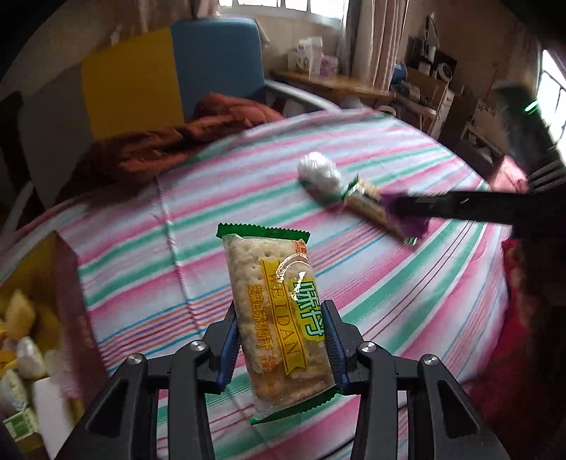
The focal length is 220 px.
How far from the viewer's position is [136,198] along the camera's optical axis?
0.856 feet

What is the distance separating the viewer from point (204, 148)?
0.32 meters

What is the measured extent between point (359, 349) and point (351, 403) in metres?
0.10

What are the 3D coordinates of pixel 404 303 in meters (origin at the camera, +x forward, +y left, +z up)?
(0.190, -0.124, -0.056)

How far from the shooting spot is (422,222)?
15.4 cm

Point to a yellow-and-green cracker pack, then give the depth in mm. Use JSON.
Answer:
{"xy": [276, 311], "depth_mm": 100}

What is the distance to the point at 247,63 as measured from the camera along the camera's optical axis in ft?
2.16

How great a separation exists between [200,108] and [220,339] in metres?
0.65

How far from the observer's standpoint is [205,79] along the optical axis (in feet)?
2.04

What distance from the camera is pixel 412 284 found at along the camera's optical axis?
203 millimetres

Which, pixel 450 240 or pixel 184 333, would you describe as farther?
pixel 450 240

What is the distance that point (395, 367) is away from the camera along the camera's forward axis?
0.207 feet

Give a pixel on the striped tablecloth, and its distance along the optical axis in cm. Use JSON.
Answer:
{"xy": [148, 276], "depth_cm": 19.0}

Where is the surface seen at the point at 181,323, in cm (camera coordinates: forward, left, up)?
(16.6, 8.7, -6.5)

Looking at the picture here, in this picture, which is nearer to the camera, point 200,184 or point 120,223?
point 120,223

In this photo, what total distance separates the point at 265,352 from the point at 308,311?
0.099 ft

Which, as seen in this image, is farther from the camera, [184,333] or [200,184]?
[200,184]

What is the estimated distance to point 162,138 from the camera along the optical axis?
0.28 m

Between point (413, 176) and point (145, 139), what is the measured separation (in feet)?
1.57
